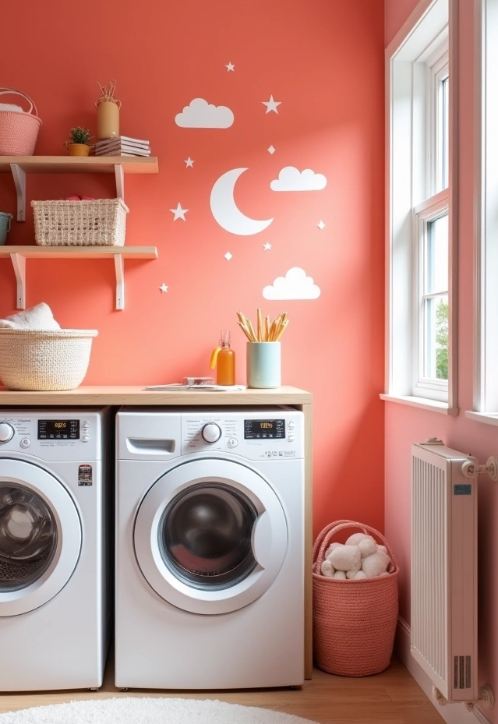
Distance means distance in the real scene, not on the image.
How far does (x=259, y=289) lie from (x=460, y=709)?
1586mm

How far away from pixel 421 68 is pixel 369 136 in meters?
0.30

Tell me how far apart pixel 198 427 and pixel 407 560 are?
897mm

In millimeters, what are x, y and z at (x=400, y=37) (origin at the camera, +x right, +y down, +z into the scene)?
(544, -1163, 2533)

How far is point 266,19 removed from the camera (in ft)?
9.08

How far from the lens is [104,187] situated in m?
2.74

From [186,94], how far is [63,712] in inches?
86.9

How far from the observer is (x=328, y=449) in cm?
280

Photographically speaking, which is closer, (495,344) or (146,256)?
(495,344)

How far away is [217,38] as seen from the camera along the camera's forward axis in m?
2.76

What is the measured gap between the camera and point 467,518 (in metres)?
1.77

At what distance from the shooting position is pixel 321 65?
2785mm

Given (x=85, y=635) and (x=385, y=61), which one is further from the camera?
(x=385, y=61)

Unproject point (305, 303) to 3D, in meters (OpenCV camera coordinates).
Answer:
(0.22, -0.23, 2.79)

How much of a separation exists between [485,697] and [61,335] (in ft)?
5.25

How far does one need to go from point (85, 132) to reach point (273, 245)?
0.83 metres

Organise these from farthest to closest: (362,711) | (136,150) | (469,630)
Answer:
1. (136,150)
2. (362,711)
3. (469,630)

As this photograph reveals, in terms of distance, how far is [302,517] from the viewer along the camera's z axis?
7.46 ft

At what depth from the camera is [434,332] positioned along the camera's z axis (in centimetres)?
260

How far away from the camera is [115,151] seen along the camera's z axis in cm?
257

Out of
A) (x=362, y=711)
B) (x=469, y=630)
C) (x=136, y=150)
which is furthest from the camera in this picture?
(x=136, y=150)

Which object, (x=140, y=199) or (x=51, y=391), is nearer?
(x=51, y=391)

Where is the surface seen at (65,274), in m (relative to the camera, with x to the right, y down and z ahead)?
(-0.71, -0.34, 2.75)
